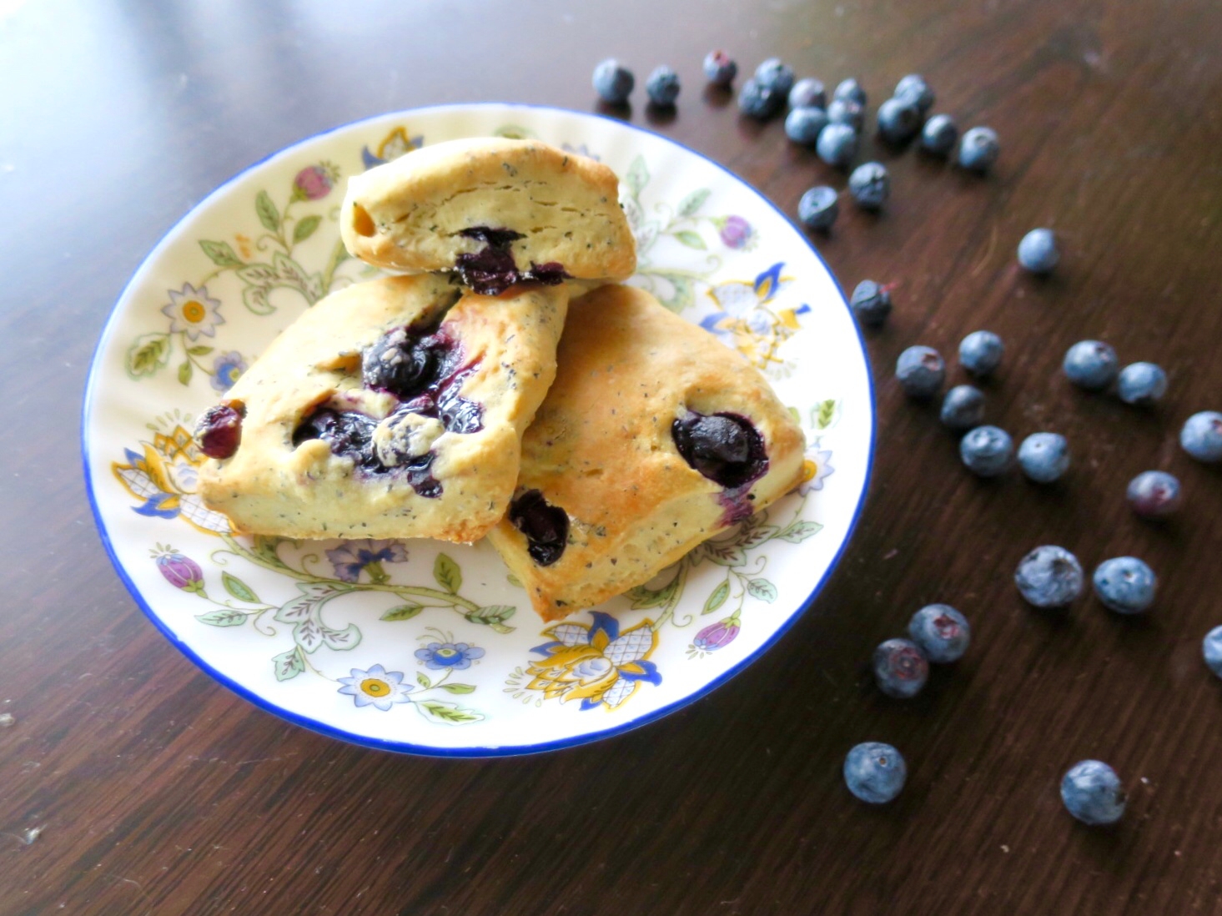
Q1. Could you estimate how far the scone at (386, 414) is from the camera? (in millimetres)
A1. 269 millimeters

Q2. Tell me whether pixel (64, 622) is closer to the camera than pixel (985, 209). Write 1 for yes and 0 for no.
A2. 1

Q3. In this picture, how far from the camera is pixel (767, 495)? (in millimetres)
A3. 279 millimeters

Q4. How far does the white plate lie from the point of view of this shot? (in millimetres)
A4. 283 millimeters

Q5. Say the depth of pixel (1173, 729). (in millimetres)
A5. 289 millimeters

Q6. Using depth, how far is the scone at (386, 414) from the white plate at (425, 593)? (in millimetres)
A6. 43 millimeters

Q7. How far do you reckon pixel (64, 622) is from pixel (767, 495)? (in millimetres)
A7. 165 millimeters

